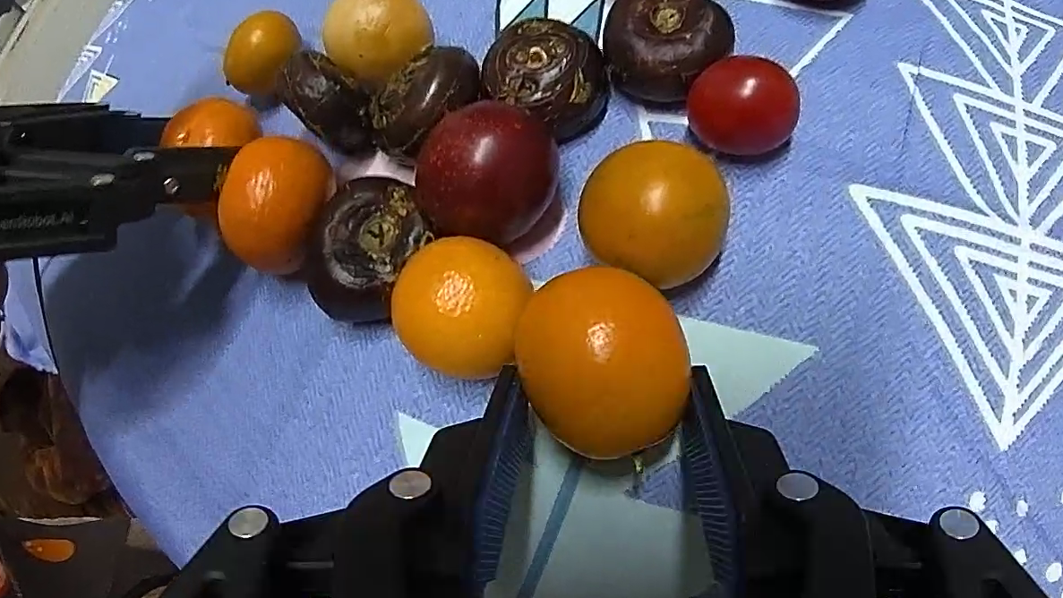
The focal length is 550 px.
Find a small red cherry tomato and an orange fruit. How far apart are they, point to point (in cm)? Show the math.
Small red cherry tomato: pixel (744, 103), depth ≈ 13.9 cm
Orange fruit: pixel (600, 345), depth ≈ 10.1 cm
Offset across the image ≈ 6.7 cm
Depth offset = 13.9 − 10.1 = 3.8 cm
Straight-line distance = √(offset across the image² + depth offset²) = √(6.7² + 3.8²) = 7.7 cm
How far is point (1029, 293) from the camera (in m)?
0.125
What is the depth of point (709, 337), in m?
0.140
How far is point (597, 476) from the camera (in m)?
0.129
